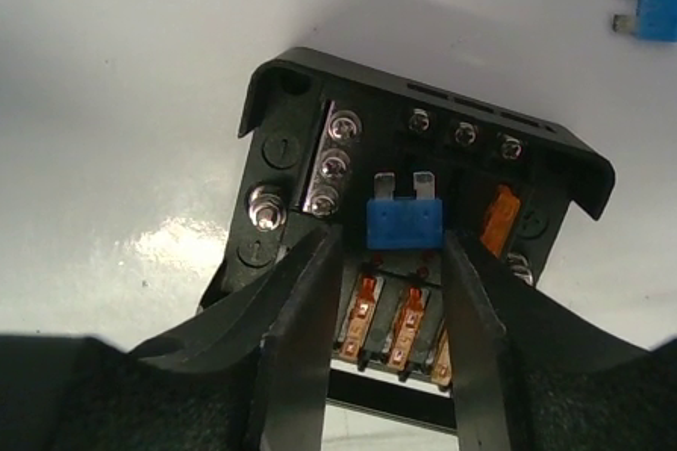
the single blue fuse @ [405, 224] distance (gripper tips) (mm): 7
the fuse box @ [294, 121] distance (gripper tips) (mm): 37
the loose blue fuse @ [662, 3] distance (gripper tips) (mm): 97
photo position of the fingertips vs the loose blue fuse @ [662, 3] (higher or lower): lower
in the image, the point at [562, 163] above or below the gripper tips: above
